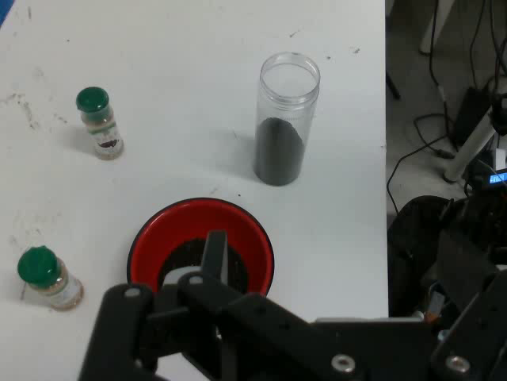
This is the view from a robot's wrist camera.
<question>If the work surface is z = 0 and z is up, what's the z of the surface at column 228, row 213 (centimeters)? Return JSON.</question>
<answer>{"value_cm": 5.3}</answer>
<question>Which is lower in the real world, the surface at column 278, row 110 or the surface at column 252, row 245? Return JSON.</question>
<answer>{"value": "surface at column 252, row 245"}</answer>
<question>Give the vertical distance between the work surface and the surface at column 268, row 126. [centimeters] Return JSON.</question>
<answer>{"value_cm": 12.3}</answer>
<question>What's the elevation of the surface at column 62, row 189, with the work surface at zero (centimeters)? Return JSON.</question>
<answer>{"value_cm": 0.0}</answer>
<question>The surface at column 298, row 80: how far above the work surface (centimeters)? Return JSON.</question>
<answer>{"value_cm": 16.5}</answer>
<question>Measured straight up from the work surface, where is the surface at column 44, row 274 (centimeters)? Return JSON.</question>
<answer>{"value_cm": 10.8}</answer>
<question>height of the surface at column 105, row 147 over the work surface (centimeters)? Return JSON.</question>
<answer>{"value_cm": 2.7}</answer>
